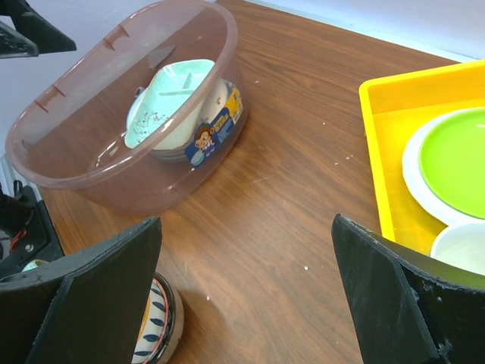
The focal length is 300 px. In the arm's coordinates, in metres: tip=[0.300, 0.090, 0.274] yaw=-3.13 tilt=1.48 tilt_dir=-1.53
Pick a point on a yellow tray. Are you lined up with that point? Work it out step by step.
Yellow tray: pixel (399, 102)
Where the gripper would land if lowered straight down: (315, 320)
Error right in the picture ~ 0.168 m
Error up in the picture ~ 0.289 m
Picture right, in the arm's axes = (cos(yaw), sin(yaw)) = (cos(-3.13), sin(-3.13)) = (-1.000, -0.012)
Picture up, in the arm's axes = (-sin(yaw), cos(yaw)) = (0.012, -1.000)
Move = error right * picture right + error up * picture up = 0.168 * (-1.000, -0.012) + 0.289 * (0.012, -1.000) = (-0.165, -0.291) m
Goal = tip + move = (0.300, 0.090) + (-0.165, -0.291) = (0.135, -0.201) m
Distance to move = sqrt((-0.165)**2 + (-0.291)**2) = 0.335 m
Lined up (within 0.02 m)? 0.335 >= 0.02, so no
